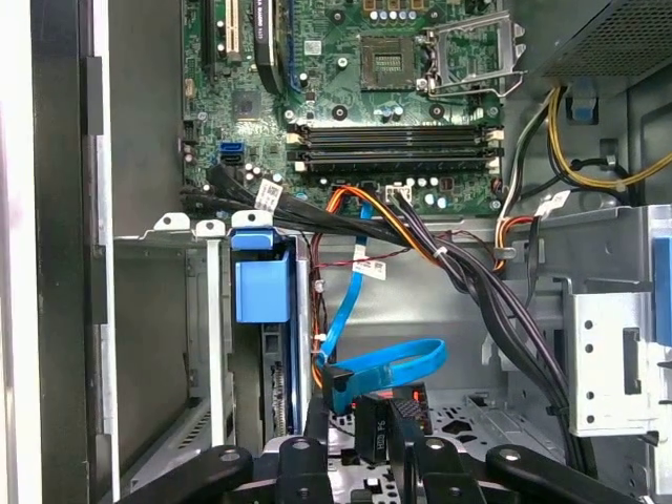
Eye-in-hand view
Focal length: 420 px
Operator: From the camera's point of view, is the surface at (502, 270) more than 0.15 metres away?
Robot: yes
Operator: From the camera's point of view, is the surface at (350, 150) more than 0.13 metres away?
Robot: yes
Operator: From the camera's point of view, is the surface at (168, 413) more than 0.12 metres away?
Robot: yes
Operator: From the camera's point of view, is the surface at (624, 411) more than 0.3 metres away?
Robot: no
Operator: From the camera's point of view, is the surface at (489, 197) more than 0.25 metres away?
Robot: yes
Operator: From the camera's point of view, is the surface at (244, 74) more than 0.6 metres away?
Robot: no
